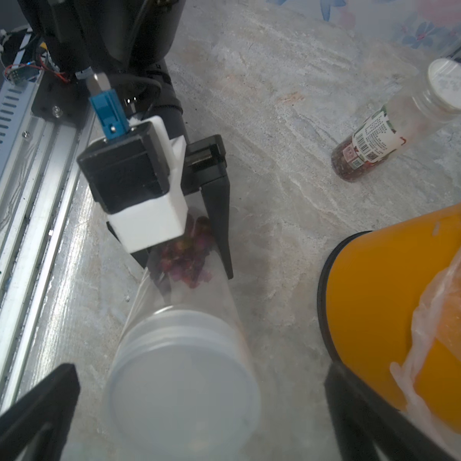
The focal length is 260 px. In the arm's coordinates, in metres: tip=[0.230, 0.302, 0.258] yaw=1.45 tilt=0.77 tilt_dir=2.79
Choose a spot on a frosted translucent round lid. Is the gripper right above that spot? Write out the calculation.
Frosted translucent round lid: pixel (450, 79)
Where the gripper would land: (163, 329)
Error right in the image ≈ 0.292 m
Error up in the image ≈ 0.256 m
Image right, in the arm's axes = (cos(yaw), sin(yaw)) = (cos(1.45), sin(1.45)) = (0.121, 0.993)
Image up, in the arm's axes = (-sin(yaw), cos(yaw)) = (-0.993, 0.121)
Move = error right × image right + error up × image up = 0.292 × (0.121, 0.993) + 0.256 × (-0.993, 0.121) = (-0.219, 0.321) m
Goal = tip + move = (0.230, 0.302) + (-0.219, 0.321) = (0.011, 0.623) m
Length of the move = √((-0.219)² + 0.321²) = 0.389 m
Lined up (within 0.02 m)? 0.389 ≥ 0.02, so no
